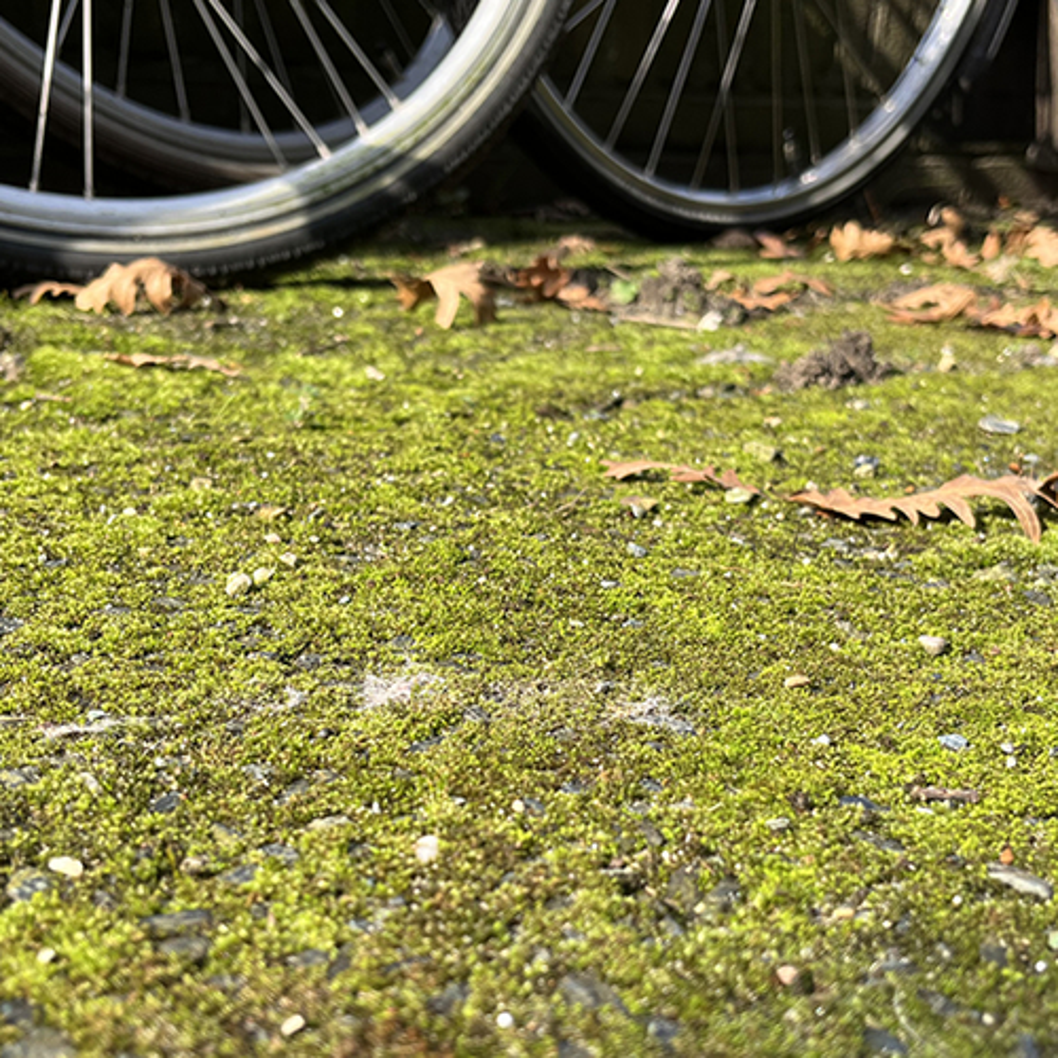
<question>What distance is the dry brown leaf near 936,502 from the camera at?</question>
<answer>63.7 centimetres.</answer>
